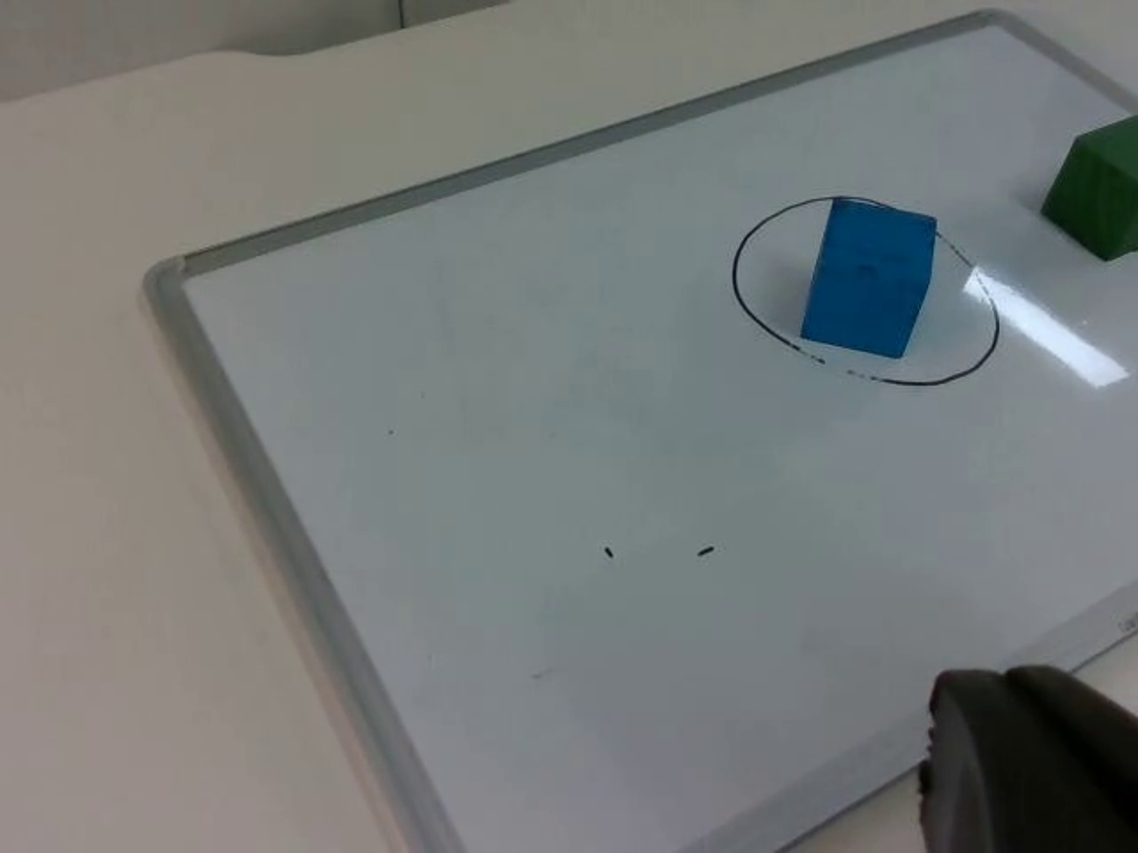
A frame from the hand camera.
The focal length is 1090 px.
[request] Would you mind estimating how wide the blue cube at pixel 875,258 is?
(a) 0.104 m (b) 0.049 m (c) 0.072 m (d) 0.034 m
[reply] (b)
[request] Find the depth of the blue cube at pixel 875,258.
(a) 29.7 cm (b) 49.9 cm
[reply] (b)
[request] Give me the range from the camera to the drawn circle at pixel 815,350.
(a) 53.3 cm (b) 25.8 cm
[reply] (a)
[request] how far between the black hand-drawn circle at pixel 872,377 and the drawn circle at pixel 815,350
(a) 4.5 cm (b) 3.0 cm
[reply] (b)
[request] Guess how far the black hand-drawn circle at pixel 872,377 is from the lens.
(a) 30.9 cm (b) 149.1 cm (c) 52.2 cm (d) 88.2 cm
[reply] (c)
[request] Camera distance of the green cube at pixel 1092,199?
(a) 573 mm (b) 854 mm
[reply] (a)
